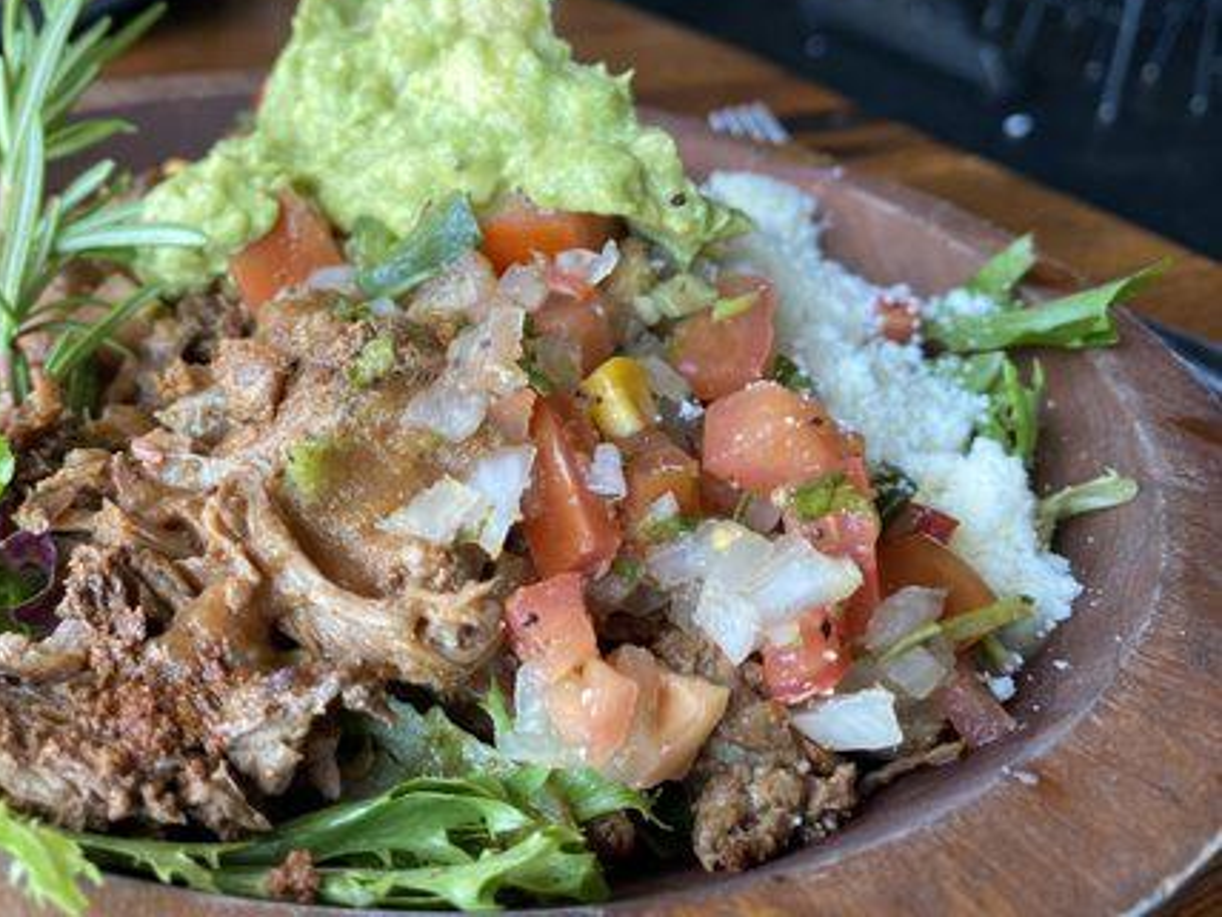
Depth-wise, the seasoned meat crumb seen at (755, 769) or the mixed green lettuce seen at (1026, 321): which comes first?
the seasoned meat crumb
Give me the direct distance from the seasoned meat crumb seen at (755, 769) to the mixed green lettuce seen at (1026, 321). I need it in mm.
97 mm
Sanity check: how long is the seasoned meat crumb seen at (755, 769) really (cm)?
2.6 cm
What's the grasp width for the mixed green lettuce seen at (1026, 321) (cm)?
1.6 cm
